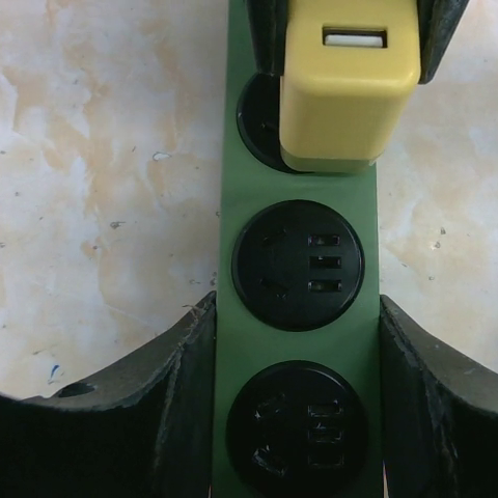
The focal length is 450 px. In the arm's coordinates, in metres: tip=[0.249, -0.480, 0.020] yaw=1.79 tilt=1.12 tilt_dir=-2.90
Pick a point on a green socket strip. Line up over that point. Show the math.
Green socket strip: pixel (254, 344)
Where the gripper would land: (300, 306)
Offset right in the picture ≈ -0.011 m
Offset up in the picture ≈ -0.014 m
Picture right, in the arm's axes = (cos(yaw), sin(yaw)) = (cos(1.79), sin(1.79)) = (-0.217, 0.976)
Picture up, in the arm's axes = (-sin(yaw), cos(yaw)) = (-0.976, -0.217)
Move = offset right · picture right + offset up · picture up = -0.011 · (-0.217, 0.976) + (-0.014) · (-0.976, -0.217) = (0.016, -0.008) m
Target = tip + move = (0.249, -0.480) + (0.016, -0.008) = (0.265, -0.488) m
Length of the move = √(0.016² + (-0.008)²) = 0.018 m
Lined up before moving (within 0.02 m)? 0.018 < 0.02, so yes
